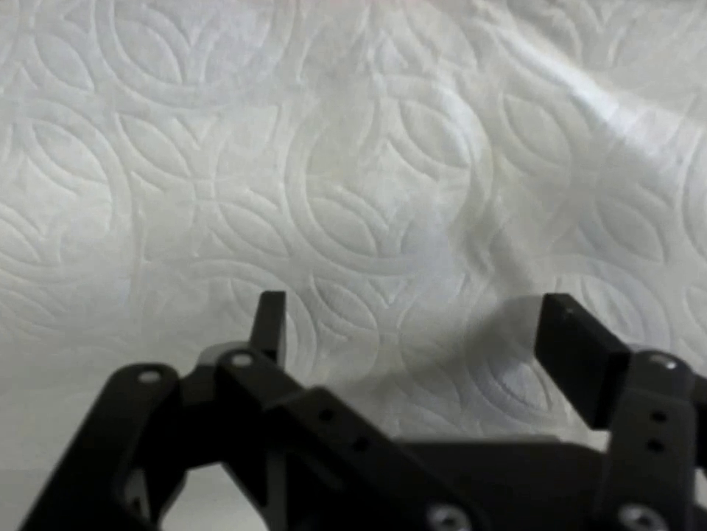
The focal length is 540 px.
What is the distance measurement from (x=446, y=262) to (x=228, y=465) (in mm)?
86

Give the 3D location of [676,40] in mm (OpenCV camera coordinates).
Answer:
(78, -55, 139)

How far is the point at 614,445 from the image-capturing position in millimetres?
88

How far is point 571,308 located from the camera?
154mm

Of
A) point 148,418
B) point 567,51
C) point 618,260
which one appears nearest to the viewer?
point 148,418

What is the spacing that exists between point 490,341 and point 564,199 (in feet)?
0.16

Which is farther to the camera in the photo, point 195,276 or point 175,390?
point 195,276

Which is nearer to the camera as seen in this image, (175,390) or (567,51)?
(175,390)

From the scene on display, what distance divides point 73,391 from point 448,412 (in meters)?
0.14

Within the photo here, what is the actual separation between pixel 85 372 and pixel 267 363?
0.10 metres

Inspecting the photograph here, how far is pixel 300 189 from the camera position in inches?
6.17

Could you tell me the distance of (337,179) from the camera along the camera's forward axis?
6.11 inches

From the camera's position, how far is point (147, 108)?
0.15 meters

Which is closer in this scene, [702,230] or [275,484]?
[275,484]

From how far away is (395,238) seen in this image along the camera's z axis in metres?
0.16

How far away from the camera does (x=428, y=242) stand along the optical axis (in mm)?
163

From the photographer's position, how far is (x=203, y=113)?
0.15 meters

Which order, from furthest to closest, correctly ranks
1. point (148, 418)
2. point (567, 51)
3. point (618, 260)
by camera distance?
point (618, 260)
point (567, 51)
point (148, 418)

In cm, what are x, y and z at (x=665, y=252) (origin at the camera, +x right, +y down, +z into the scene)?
(8.9, -0.4, 16.3)

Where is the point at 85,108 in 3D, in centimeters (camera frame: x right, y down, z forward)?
(-7.7, -4.5, 15.0)

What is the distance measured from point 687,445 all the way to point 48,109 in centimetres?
17.0

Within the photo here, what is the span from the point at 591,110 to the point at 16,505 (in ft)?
0.85

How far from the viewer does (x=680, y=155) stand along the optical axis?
151mm
